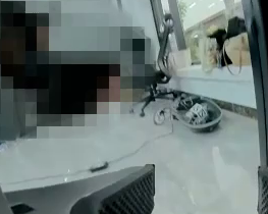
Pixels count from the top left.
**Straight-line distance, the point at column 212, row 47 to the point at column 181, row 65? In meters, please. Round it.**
0.9

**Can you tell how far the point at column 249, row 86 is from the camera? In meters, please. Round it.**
0.8

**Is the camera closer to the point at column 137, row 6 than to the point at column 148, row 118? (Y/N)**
N

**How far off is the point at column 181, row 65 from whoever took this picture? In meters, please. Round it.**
2.0

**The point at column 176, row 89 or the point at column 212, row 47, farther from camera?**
point at column 176, row 89

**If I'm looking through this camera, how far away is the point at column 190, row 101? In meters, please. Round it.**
1.5

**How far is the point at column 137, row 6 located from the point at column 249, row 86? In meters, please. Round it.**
2.9

